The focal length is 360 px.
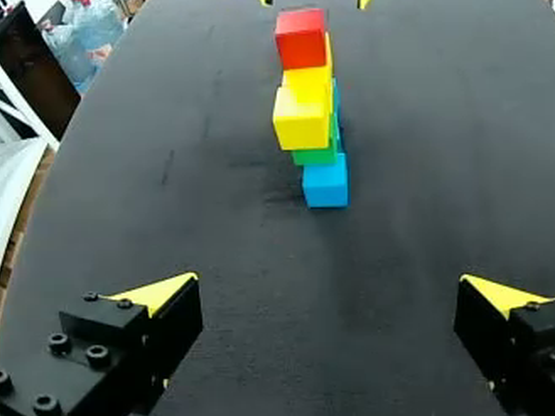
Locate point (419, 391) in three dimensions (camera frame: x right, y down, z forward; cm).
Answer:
(8.2, 11.9, 18.9)

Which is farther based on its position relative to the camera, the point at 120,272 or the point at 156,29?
the point at 156,29

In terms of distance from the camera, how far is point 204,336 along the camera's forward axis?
24.0 centimetres

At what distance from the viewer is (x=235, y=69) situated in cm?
38.3

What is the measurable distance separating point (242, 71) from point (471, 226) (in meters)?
0.290

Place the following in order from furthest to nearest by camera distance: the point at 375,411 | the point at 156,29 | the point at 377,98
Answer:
the point at 156,29 > the point at 377,98 > the point at 375,411

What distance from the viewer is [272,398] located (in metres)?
0.209

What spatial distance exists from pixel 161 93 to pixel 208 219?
0.640 feet

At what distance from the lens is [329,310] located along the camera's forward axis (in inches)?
9.09

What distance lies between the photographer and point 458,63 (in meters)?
0.318

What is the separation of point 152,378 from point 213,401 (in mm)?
162

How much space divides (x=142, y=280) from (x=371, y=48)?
0.331m

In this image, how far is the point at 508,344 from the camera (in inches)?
2.62

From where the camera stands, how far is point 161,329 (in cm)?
8.7

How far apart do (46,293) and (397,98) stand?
0.389m

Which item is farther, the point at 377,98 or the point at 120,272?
the point at 377,98

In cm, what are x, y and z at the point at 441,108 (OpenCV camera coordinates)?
(15.0, -8.9, 29.3)

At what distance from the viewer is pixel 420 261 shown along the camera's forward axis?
0.232 metres

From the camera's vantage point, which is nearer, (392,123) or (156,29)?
(392,123)

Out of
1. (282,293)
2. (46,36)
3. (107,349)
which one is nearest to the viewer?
(107,349)

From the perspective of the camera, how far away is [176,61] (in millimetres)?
422

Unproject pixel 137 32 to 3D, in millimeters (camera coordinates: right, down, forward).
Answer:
(-239, -273, 498)

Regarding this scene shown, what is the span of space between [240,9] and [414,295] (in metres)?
0.451
